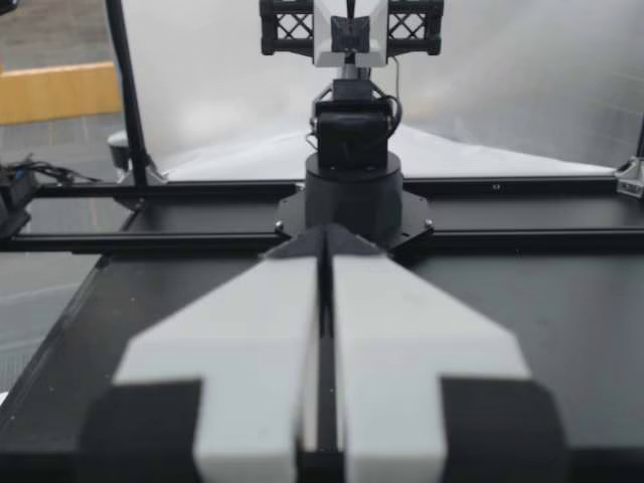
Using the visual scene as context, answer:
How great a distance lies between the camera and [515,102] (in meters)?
1.164

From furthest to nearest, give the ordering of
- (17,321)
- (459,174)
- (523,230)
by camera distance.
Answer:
(459,174), (523,230), (17,321)

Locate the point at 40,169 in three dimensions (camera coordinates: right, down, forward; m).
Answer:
(-0.424, -0.124, 0.976)

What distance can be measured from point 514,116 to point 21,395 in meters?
0.946

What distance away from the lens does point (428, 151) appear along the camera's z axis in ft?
3.819

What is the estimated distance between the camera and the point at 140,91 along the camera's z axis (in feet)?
3.388

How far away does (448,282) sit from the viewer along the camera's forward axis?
0.725 m

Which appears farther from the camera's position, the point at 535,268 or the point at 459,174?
the point at 459,174

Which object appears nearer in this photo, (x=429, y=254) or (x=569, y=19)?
(x=429, y=254)

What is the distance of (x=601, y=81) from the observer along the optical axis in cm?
108.7

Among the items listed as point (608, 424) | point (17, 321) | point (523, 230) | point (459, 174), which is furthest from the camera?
point (459, 174)

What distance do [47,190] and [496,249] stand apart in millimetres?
670

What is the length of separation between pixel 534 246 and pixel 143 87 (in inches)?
25.67

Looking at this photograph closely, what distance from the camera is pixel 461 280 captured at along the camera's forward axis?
728mm

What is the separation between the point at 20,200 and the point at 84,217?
3.43 inches

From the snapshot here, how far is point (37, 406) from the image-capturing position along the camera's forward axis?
1.831ft

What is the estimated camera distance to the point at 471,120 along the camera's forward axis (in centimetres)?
121.1

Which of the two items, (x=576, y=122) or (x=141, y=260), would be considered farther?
(x=576, y=122)

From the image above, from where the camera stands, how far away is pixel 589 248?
2.607 ft

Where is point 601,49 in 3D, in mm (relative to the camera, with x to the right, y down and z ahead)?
(471, -336, 1068)

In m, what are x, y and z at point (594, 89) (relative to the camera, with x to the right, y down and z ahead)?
(0.472, -0.278, 1.097)

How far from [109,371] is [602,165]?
928 millimetres

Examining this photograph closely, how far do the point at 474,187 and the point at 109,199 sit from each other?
556mm
